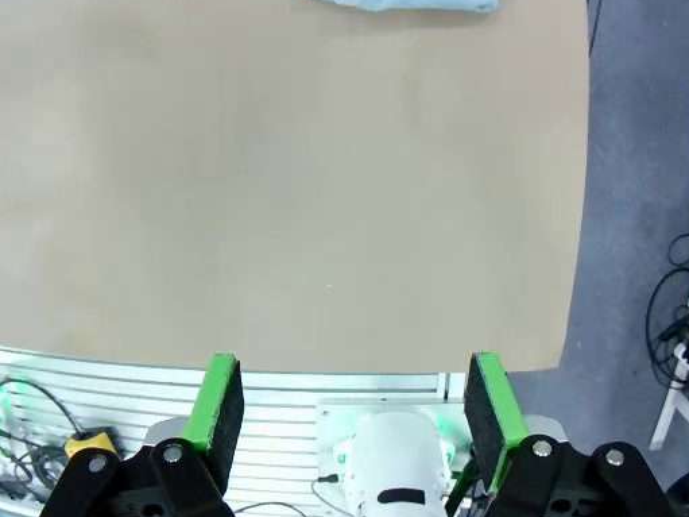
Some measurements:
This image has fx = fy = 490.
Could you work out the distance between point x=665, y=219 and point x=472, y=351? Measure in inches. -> About 47.7 inches.
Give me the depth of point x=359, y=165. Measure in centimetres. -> About 48.3 centimetres.
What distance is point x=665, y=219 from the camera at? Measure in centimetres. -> About 132.9 centimetres.
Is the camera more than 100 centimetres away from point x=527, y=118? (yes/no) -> No.
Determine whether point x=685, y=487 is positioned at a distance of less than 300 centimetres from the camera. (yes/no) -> Yes.
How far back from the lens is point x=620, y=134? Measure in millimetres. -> About 1271 millimetres.
